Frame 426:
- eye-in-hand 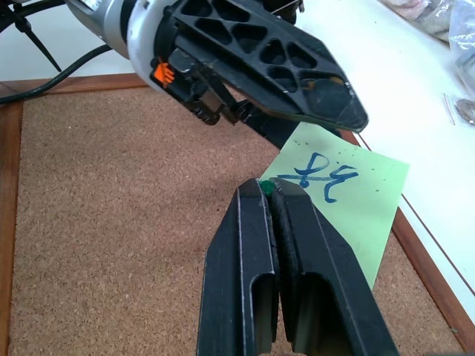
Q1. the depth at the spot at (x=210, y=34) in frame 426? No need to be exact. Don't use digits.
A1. twelve centimetres

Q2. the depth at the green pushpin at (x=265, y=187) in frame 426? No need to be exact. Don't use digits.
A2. nine centimetres

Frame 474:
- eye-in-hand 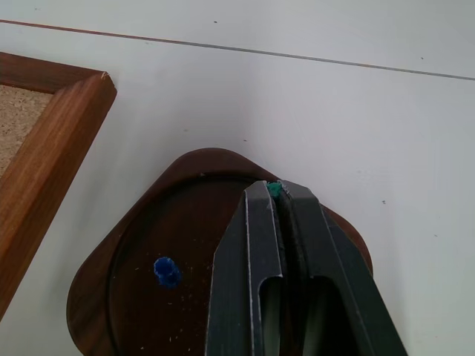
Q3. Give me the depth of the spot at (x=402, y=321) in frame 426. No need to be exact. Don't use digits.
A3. nineteen centimetres

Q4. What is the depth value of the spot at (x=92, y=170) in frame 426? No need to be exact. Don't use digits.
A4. twenty-one centimetres

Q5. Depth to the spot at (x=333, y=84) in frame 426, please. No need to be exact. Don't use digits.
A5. ten centimetres

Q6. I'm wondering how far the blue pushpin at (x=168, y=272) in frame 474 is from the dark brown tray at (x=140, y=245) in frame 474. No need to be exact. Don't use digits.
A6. two centimetres

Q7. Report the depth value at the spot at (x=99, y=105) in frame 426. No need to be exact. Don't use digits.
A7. twenty-five centimetres

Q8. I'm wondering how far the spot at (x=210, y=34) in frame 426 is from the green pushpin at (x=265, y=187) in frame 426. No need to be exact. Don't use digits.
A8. seven centimetres

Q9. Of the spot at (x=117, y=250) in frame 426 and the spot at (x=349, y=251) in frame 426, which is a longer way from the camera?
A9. the spot at (x=117, y=250) in frame 426

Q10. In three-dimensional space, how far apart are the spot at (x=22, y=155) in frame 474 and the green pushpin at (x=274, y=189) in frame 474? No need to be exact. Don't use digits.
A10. eleven centimetres

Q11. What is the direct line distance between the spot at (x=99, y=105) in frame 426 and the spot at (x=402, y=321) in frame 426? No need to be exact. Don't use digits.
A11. twenty-eight centimetres

